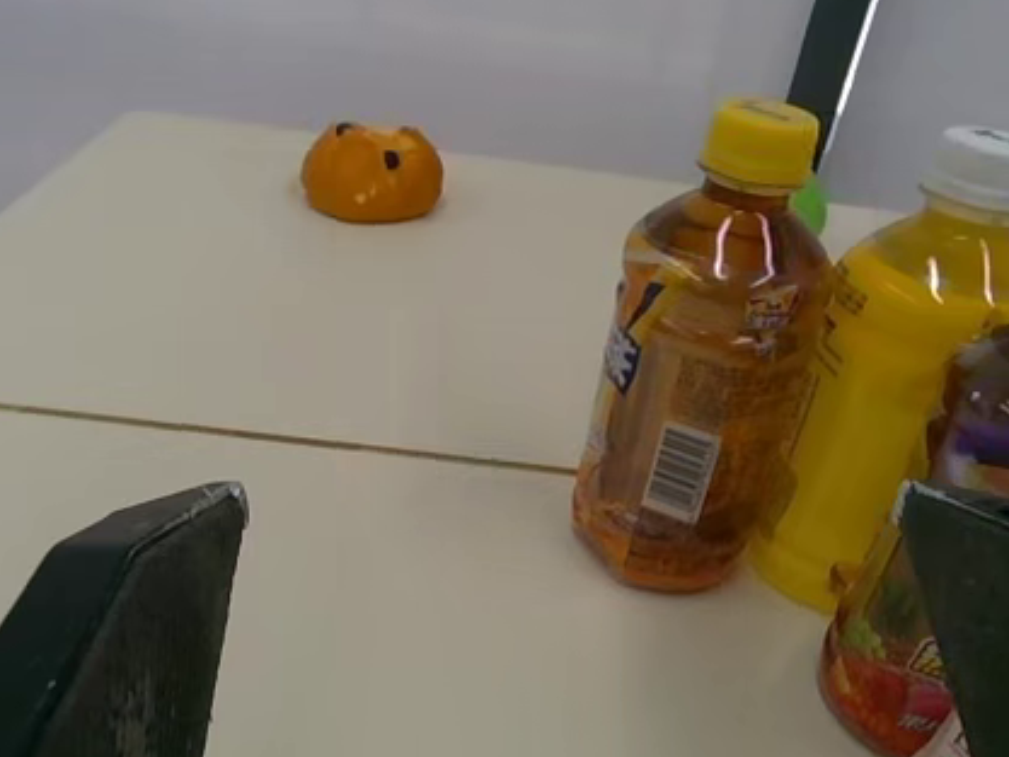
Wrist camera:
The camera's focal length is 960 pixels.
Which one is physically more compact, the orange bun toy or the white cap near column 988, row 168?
The white cap.
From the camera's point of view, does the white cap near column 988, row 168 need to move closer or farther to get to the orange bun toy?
Farther.
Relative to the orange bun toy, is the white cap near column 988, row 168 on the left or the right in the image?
Right.
